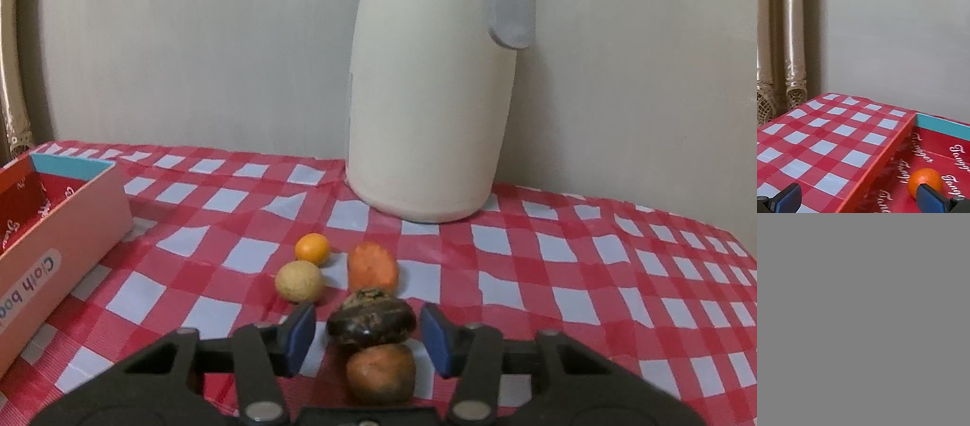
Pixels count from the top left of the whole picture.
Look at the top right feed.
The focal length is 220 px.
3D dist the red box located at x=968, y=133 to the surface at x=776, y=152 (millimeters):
283
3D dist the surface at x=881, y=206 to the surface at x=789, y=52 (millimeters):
470
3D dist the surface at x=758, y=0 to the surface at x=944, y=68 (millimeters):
478
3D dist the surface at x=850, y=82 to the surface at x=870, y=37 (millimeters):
137
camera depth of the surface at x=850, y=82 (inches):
23.8
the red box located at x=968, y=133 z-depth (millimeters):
293
